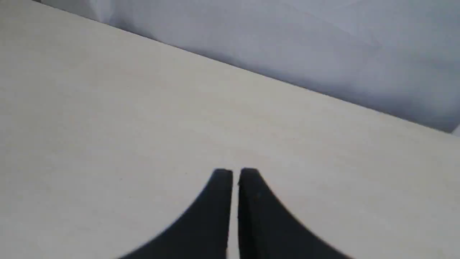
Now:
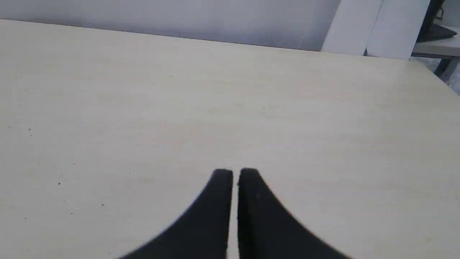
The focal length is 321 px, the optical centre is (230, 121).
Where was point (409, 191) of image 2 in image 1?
out of view
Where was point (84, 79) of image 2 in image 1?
[226, 132]
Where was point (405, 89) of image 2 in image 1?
out of view
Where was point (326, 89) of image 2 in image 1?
[438, 190]
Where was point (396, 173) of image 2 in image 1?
out of view
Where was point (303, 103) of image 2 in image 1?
[408, 205]
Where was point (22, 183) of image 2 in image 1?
hidden
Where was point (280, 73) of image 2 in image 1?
[395, 159]
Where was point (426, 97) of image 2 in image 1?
out of view
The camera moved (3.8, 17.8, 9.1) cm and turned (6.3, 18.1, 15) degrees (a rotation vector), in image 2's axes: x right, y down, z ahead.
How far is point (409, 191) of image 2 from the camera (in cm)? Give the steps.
In image 1: out of view, so can't triangulate
Depth by eye ≈ 39.0 cm
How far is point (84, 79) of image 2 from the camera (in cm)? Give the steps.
In image 1: (226, 132)
Lens distortion: small
With the camera's turn undone = (226, 132) rotated by (-6.3, -18.1, -15) degrees = (129, 184)
Shift in y = 184 - 79 = 105 px
Pixels from centre = 184 - 121 = 63 px
Depth = (focal length * move down - pixels from centre * move ahead) / shift = (321 * 17.8 - 63 * 9.1) / 105 = (5713.8 - 573.3) / 105 = 5140.5 / 105 = 49.0 cm
